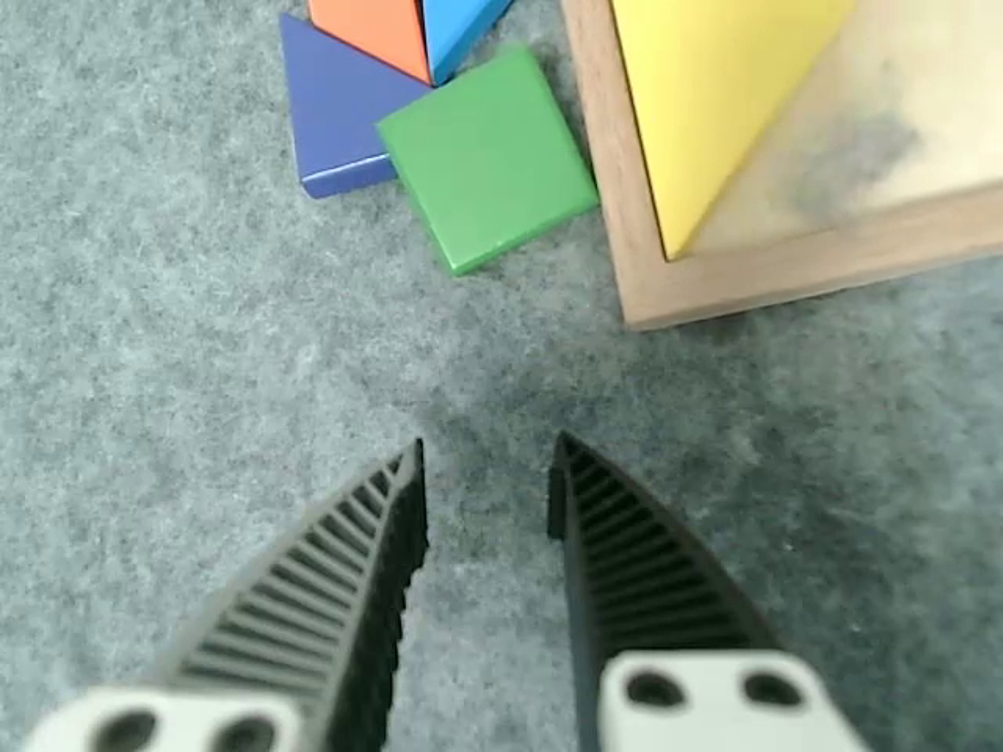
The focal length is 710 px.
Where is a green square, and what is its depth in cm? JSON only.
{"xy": [486, 157], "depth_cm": 14.3}
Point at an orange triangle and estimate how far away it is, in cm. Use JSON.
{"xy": [381, 27], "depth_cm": 16.2}
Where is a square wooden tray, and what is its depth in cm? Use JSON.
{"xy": [872, 184], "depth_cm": 13.0}
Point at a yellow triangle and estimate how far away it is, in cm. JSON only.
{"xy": [715, 66], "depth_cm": 13.8}
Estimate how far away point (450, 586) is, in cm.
14.5
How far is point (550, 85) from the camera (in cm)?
15.7
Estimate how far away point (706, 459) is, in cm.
13.6
